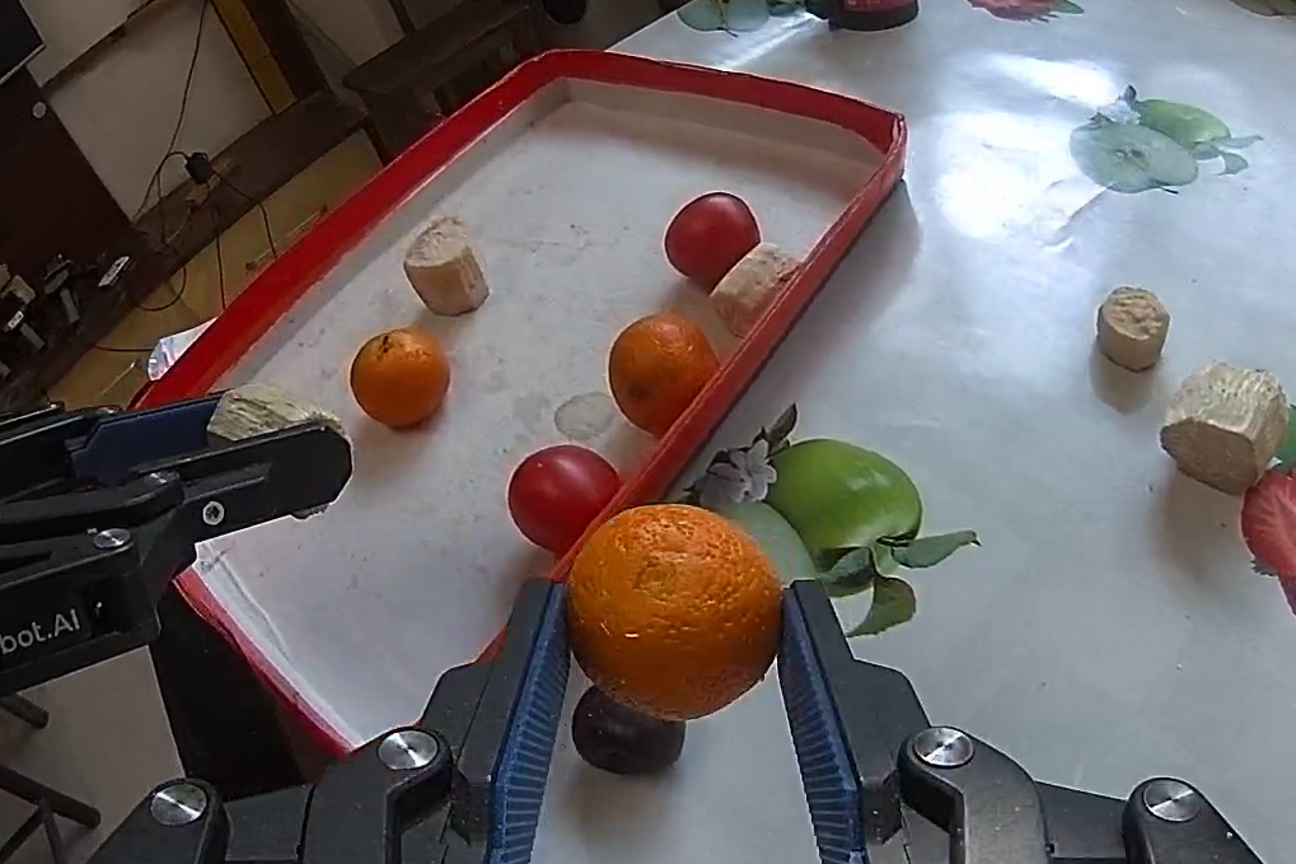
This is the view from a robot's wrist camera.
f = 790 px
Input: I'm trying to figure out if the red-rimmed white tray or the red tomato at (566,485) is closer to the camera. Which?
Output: red tomato
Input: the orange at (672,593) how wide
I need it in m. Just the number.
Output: 0.033
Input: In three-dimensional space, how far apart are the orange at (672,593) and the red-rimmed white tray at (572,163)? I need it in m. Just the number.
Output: 0.288
